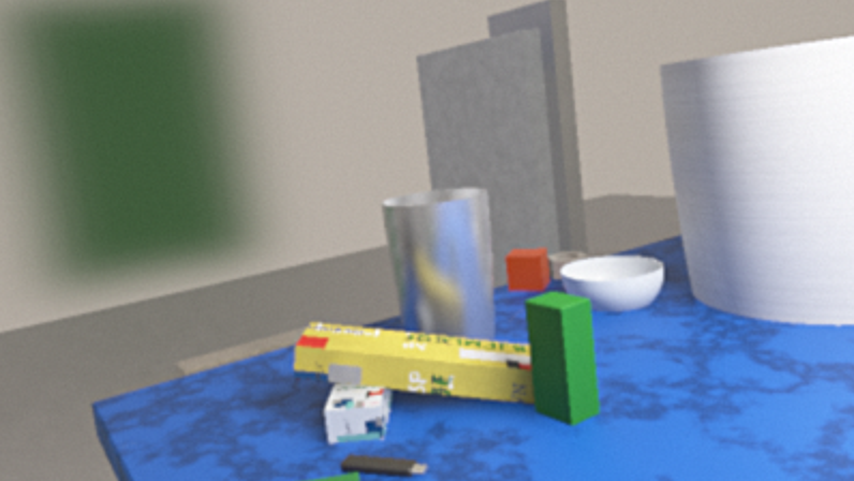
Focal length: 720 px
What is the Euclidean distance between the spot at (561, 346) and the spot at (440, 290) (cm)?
14.2
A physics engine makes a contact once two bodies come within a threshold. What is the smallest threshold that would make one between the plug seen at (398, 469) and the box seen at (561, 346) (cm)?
8.9
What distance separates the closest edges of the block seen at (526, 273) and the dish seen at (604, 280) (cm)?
3.6
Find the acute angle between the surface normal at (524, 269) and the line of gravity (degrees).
90
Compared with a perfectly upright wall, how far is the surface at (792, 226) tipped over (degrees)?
5
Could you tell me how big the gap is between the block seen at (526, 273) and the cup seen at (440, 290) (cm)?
12.5
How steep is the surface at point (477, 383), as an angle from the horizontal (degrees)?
90
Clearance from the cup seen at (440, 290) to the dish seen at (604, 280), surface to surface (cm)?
8.8
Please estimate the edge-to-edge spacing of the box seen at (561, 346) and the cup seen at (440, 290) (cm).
10.5
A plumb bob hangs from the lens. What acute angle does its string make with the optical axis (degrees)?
80
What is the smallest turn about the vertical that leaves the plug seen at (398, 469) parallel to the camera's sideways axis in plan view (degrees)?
20
